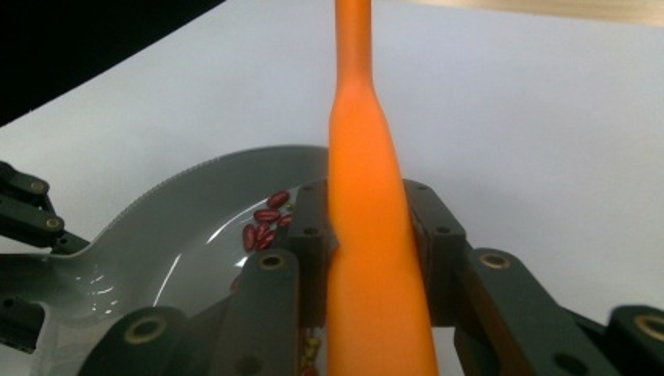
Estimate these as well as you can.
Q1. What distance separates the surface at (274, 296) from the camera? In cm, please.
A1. I'd say 6.1 cm.

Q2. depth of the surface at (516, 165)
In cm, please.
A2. Somewhere near 19.9 cm.

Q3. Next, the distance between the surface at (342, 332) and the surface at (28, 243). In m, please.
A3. That's roughly 0.190 m.

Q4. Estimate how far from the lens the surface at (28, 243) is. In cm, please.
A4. Roughly 17.5 cm from the viewpoint.

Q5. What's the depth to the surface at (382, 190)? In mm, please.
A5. I'd say 98 mm.

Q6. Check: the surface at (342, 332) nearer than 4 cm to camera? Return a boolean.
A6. False

